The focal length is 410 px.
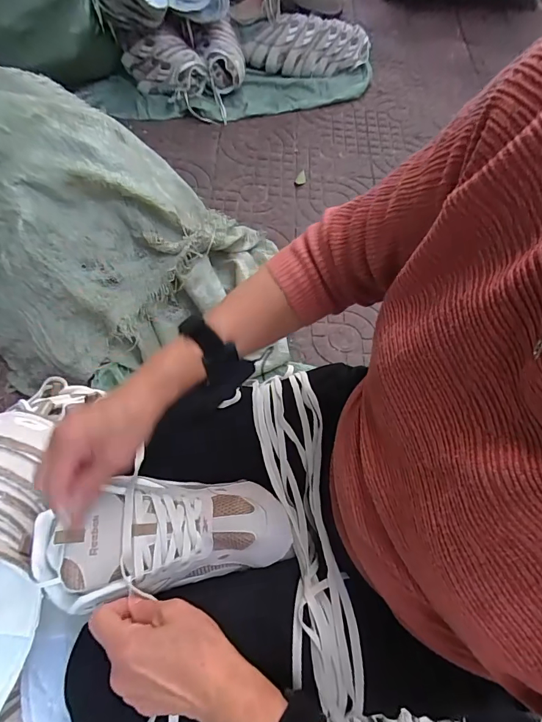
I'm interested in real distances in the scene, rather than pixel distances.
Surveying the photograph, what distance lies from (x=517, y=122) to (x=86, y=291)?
705mm

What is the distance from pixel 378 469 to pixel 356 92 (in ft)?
5.19

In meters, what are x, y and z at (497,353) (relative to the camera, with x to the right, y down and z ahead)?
(0.122, -0.002, 0.212)

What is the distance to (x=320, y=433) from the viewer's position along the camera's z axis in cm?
46.5

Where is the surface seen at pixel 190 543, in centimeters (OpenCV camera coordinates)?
(-7.6, 18.1, 39.5)

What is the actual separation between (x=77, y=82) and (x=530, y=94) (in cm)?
155.6

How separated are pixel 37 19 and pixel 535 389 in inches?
55.22

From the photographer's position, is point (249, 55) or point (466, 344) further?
point (249, 55)

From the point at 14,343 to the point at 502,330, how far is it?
0.86 meters

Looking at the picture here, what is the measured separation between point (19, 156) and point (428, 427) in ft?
2.50

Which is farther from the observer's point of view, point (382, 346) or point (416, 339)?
point (382, 346)

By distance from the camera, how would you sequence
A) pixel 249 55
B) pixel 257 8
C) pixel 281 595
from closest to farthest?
1. pixel 281 595
2. pixel 249 55
3. pixel 257 8

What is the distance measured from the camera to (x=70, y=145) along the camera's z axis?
0.72 meters

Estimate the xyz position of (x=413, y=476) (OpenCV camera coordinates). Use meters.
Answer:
(0.095, 0.078, 0.261)

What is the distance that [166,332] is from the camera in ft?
2.78

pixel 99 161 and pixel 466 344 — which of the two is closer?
pixel 466 344

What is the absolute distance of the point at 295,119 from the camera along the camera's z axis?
1.42 m

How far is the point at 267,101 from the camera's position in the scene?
4.731 feet

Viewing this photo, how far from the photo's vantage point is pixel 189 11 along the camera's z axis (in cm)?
124.2

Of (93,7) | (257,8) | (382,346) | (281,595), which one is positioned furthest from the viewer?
(257,8)

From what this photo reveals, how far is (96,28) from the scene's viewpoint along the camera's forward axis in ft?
4.13

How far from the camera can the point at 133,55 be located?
1.34 metres

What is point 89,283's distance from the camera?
760mm
